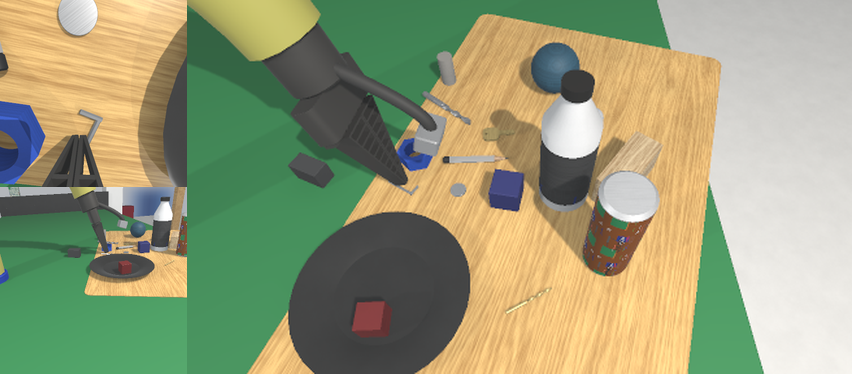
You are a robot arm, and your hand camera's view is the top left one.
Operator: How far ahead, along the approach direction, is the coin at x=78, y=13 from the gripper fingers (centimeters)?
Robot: Close to 2.6 centimeters.
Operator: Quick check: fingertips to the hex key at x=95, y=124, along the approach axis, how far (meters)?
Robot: Around 0.007 meters to go.
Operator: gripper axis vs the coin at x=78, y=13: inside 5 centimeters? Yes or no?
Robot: no
